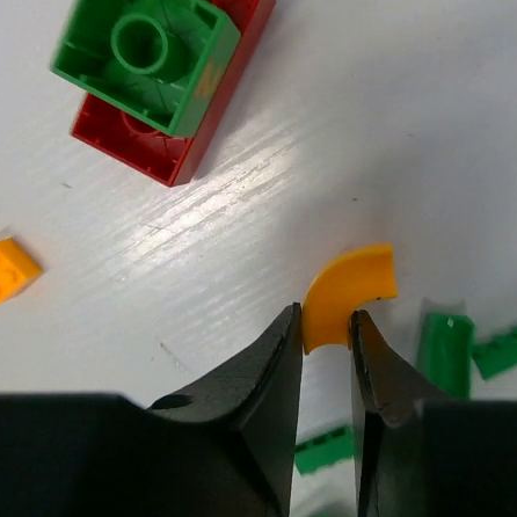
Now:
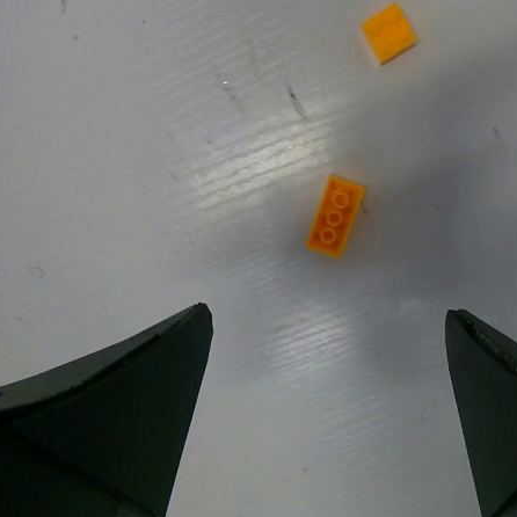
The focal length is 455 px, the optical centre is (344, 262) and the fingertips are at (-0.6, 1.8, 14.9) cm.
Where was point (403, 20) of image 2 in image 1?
[7, 258]
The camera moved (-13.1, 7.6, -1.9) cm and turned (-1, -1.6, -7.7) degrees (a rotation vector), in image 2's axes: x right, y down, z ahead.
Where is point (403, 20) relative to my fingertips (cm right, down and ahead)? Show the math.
In image 1: (7, 258)
Lens distortion: small
Corrected for the turn = (7, 258) rotated by (1, 1.6, 7.7) degrees = (30, 207)
Disparity in x = 30 − 403 = -373 px
Pixels from centre = 30 − 344 = -314 px
Depth = (focal length × move right − pixels from centre × move ahead) / disparity = (455 × (-13.1) − (-314) × (-1.9)) / (-373) = (-5960.5 − 596.6) / (-373) = -6557.1 / (-373) = 17.6 cm
Right of the camera = (x − centre x) × depth / focal length = (403 − 344) × 17.6 / 455 = 2.3 cm
Down from the camera = (y − centre y) × depth / focal length = (20 − 262) × 17.6 / 455 = -9.4 cm
Offset = (right, down, depth) − fingertips = (2.3, -9.4, 17.6) − (-0.6, 1.8, 14.9) = (2.9, -11.2, 2.7) cm
Would the fingertips close on that exact spot? no
